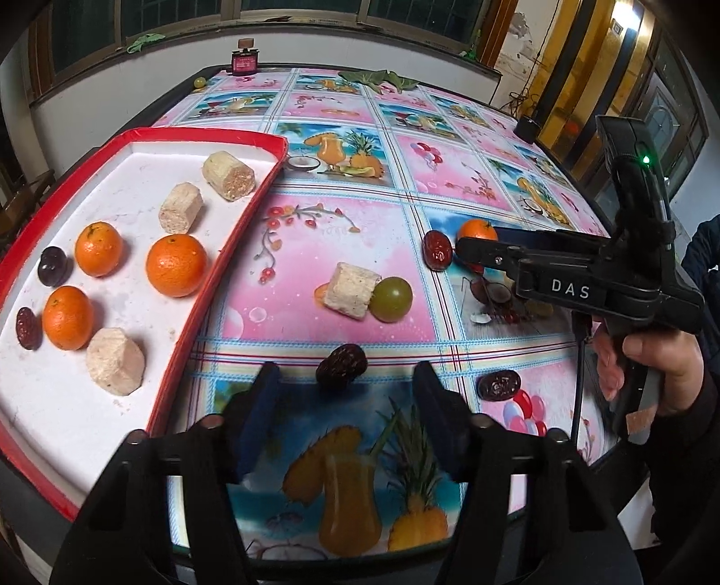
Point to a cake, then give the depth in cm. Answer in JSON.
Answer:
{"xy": [352, 290], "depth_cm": 14.2}

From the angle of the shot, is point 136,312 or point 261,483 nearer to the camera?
point 261,483

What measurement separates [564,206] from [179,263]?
49.8 cm

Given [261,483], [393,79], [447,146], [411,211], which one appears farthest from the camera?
[393,79]

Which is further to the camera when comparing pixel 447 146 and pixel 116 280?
pixel 447 146

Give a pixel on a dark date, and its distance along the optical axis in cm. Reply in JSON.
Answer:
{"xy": [341, 371], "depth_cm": 12.7}

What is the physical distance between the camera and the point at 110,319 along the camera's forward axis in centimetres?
12.1

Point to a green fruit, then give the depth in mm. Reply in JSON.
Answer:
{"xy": [391, 299], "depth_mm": 145}

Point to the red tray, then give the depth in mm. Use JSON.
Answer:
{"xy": [153, 330], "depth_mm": 127}

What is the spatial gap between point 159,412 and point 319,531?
88 millimetres

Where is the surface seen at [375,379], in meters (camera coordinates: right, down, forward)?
(0.016, 0.044, 0.142)

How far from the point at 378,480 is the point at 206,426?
86mm

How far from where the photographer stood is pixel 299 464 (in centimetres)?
11.0

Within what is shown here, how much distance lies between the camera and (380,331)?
0.517 ft

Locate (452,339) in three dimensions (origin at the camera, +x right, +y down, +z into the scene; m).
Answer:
(0.066, 0.027, 0.163)

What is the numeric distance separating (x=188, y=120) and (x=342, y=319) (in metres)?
0.354

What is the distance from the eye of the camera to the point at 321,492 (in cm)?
10.4

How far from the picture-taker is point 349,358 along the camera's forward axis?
130 millimetres

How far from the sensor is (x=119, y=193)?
17.7cm

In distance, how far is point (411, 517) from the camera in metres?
0.101

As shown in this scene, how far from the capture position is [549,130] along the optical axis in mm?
1012
